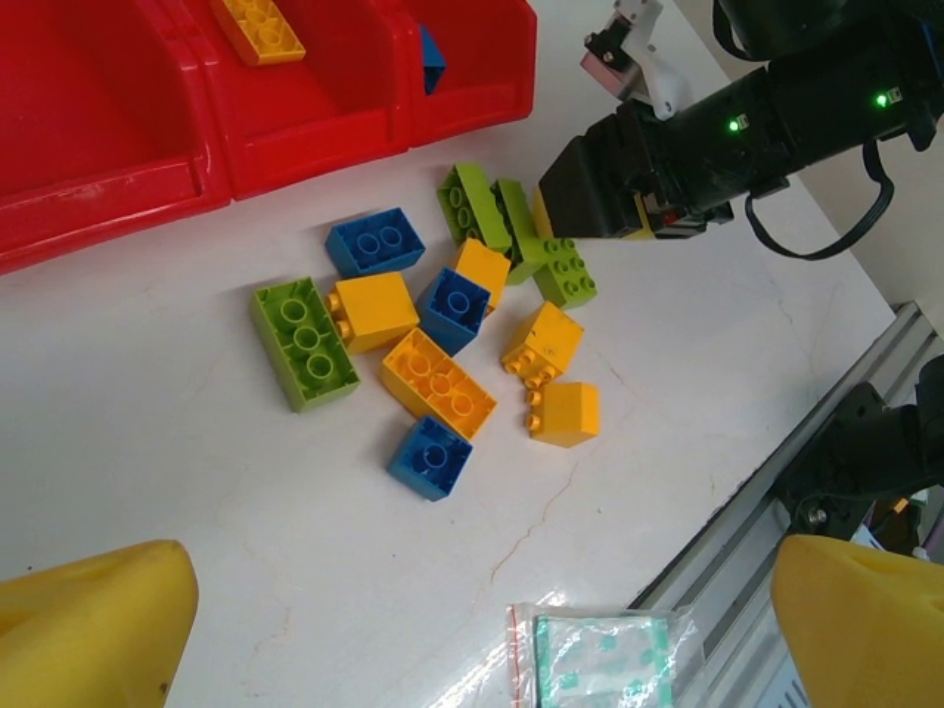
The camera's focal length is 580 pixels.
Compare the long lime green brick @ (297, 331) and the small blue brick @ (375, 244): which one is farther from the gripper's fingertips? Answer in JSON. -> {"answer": "small blue brick"}
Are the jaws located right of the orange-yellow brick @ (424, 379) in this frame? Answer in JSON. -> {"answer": true}
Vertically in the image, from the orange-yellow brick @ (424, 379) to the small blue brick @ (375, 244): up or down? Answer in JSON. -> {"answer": "up"}
